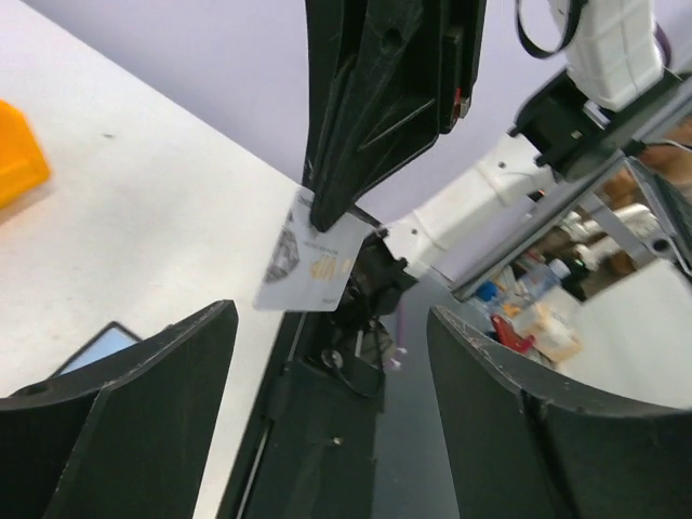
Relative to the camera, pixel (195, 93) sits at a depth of 74.3 cm.
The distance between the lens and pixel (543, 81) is 66.8 cm.
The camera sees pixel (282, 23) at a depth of 66.2 cm.
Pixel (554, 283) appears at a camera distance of 82.5 cm.
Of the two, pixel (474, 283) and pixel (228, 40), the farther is pixel (474, 283).
